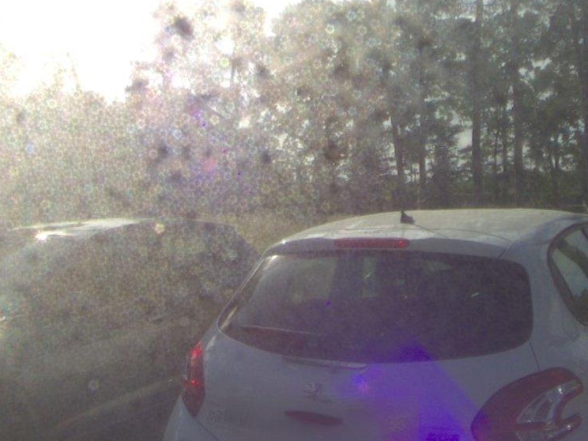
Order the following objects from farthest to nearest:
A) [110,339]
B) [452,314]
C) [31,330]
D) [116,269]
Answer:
[116,269] → [110,339] → [31,330] → [452,314]

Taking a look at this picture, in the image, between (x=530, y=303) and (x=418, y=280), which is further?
(x=418, y=280)

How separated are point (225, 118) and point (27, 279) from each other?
2290 inches

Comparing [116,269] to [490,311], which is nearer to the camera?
[490,311]

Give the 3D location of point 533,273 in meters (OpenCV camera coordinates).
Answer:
(0.84, 0.18, 2.76)

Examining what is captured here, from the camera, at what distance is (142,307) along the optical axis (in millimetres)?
4900

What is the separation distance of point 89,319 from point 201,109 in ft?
188

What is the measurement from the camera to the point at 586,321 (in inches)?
115

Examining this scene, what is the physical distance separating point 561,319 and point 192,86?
6061cm

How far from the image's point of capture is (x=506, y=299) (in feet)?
9.14

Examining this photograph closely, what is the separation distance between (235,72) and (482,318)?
2184 inches

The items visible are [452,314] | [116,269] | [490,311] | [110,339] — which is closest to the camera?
[490,311]

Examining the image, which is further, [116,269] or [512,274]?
[116,269]

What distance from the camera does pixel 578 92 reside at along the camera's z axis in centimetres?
5337

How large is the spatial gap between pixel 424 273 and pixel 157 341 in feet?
8.04

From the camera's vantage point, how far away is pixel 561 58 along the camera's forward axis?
150 ft

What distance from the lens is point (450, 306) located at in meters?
2.70

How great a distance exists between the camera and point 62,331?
170 inches

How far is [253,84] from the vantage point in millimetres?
54755

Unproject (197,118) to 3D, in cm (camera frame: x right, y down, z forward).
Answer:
(-806, -803, 6374)

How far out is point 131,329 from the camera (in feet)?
15.5

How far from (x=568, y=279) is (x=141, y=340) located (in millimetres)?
2707

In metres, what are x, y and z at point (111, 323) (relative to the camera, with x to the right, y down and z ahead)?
(-1.12, 0.61, 4.71)
